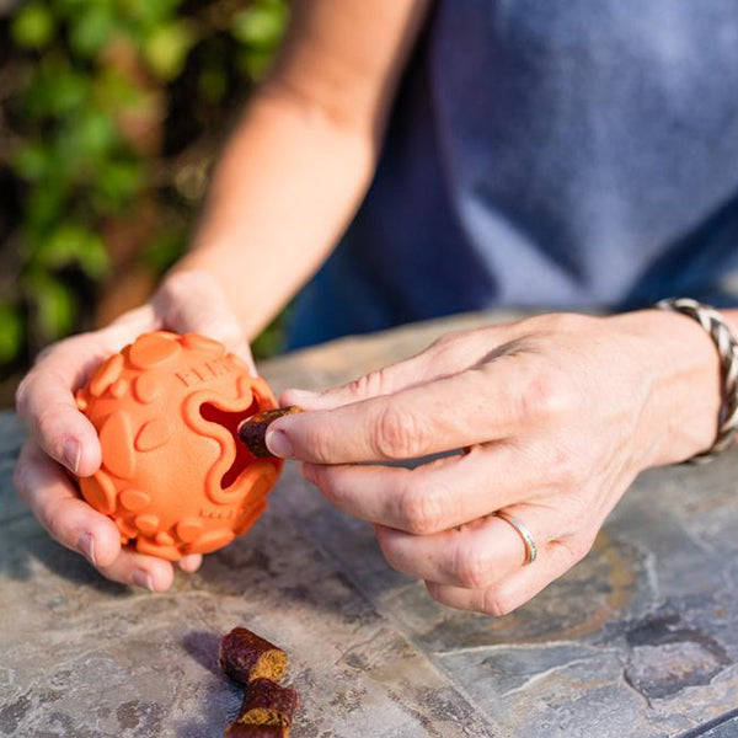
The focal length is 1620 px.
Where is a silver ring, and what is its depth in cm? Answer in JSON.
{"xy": [523, 535], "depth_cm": 50.1}
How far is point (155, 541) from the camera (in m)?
0.533
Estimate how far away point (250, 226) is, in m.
0.661
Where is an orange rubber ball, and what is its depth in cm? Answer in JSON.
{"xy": [177, 444], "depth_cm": 51.6}
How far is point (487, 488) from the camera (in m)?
0.493
